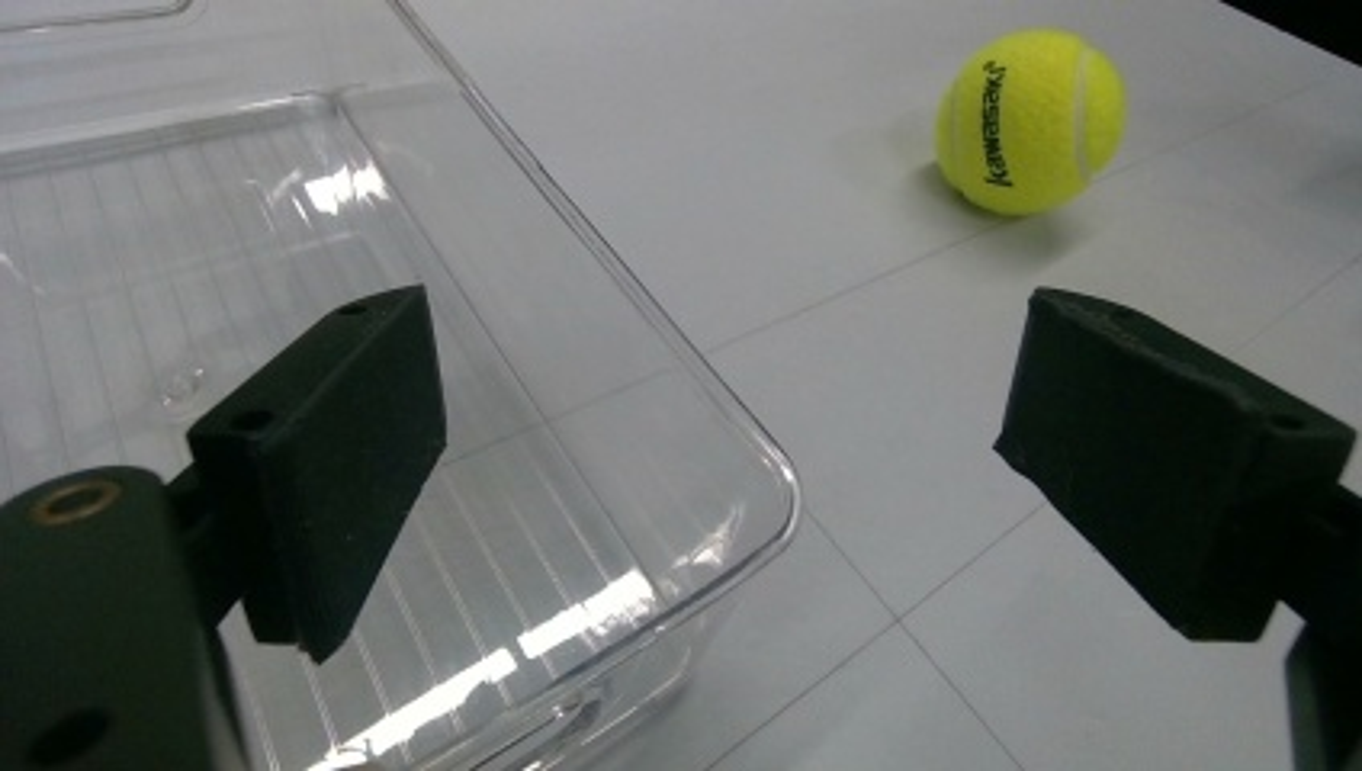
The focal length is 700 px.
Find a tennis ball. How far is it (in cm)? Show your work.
Location: (1032, 104)
Edges: (965, 65), (1090, 176)
Span in pixels = √((1090 − 965)² + (176 − 65)²) = 167 px
True span ≈ 6.1 cm
Depth = focal length × true span ÷ span in pixels = 700 × 6.1 ÷ 167 = 25.6 cm
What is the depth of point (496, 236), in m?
0.229
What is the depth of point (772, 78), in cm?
33.0
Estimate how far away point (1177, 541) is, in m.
0.074
